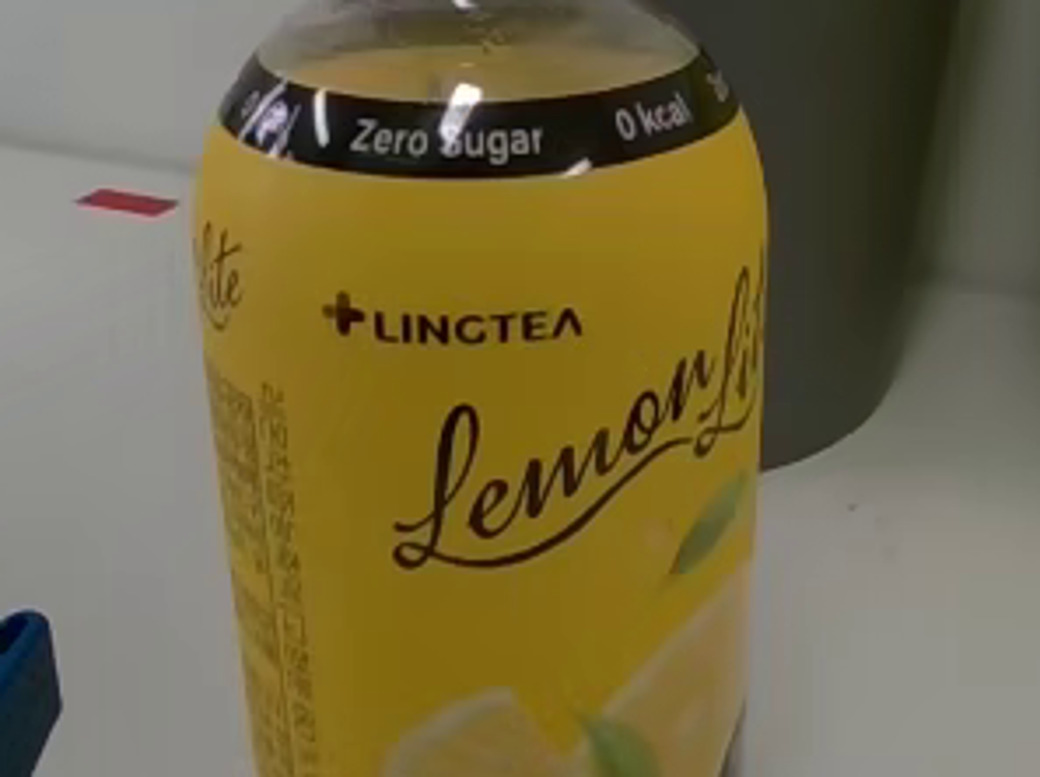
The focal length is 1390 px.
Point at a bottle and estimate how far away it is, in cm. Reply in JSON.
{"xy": [481, 302], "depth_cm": 12.3}
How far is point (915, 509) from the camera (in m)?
0.368
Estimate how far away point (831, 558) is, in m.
0.347
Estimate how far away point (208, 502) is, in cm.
37.4
